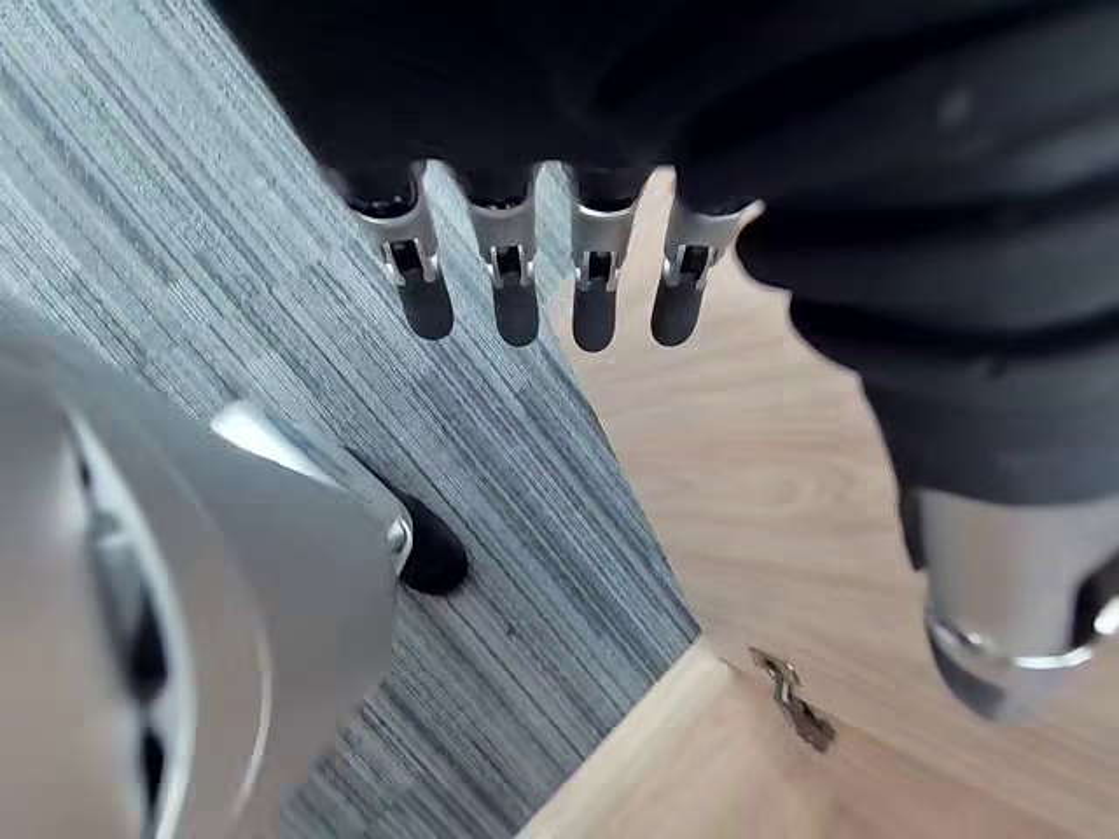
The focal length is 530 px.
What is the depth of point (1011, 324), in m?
0.042
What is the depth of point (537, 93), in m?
0.055
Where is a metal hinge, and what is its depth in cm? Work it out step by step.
Pixel: (813, 729)
Endpoints: (760, 651), (827, 749)
Apparent size = √((827 - 760)² + (749 - 651)²) = 119 px
True size ≈ 10.5 cm
Distance = focal length × true size / apparent size = 530 × 10.5 / 119 = 46.8 cm
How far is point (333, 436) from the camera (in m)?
0.527
